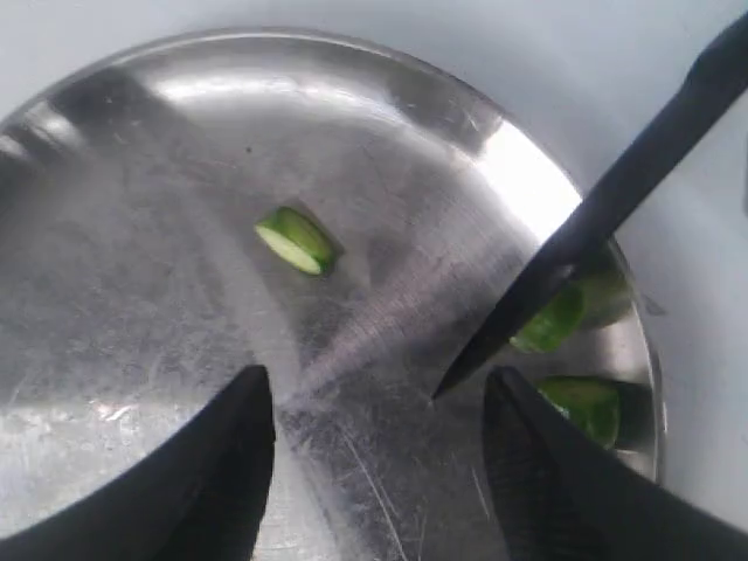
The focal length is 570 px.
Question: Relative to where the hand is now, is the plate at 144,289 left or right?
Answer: Left.

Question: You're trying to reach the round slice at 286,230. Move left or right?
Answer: Left.

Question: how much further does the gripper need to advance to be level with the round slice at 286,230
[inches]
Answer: Around 2.9 inches.

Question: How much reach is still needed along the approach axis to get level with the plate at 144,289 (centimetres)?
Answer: Around 8.0 centimetres.

